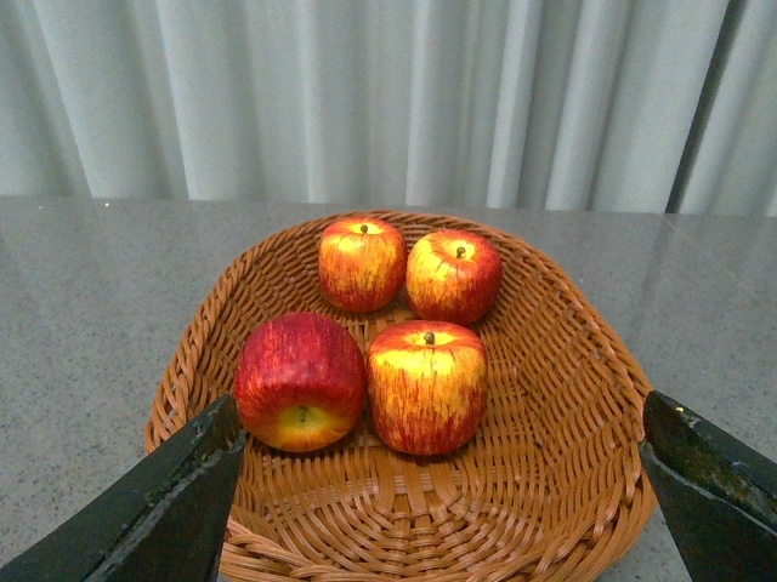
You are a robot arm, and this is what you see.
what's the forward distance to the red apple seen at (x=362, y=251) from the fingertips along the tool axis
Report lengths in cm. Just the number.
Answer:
24.9
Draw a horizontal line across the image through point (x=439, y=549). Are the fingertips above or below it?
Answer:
above
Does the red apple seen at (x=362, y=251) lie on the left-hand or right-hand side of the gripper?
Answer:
left
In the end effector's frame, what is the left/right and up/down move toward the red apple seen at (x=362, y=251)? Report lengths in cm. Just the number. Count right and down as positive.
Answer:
-2.7, 8.0
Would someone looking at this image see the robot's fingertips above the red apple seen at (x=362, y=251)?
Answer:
no
